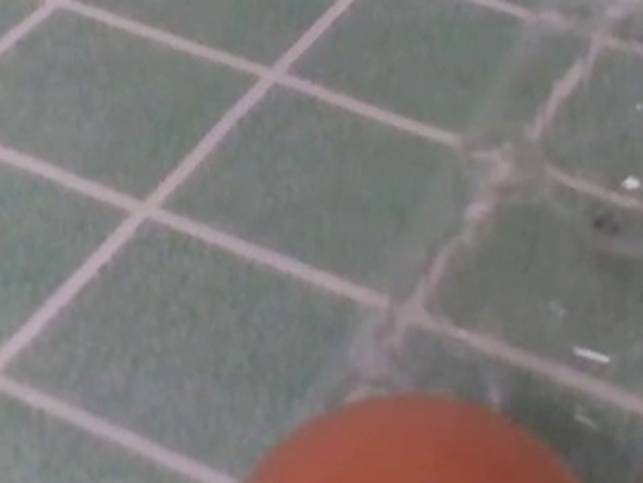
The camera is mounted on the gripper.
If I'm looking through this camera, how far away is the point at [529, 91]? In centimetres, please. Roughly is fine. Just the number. 26
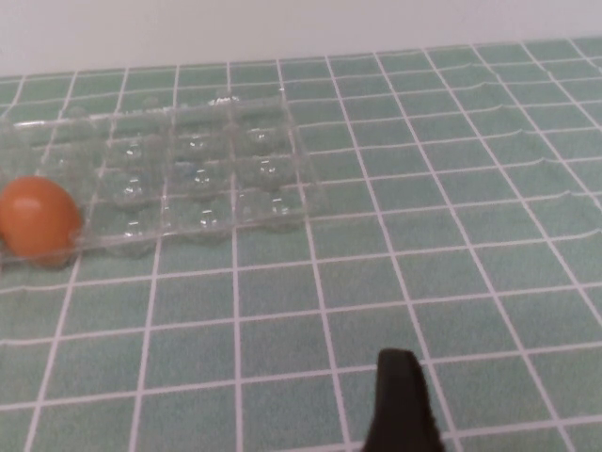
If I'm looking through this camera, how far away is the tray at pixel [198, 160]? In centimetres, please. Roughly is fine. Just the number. 41
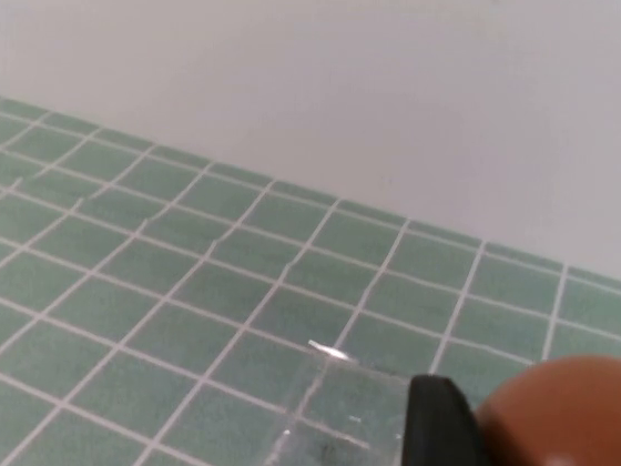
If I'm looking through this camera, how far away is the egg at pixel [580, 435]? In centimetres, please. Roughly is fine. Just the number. 11
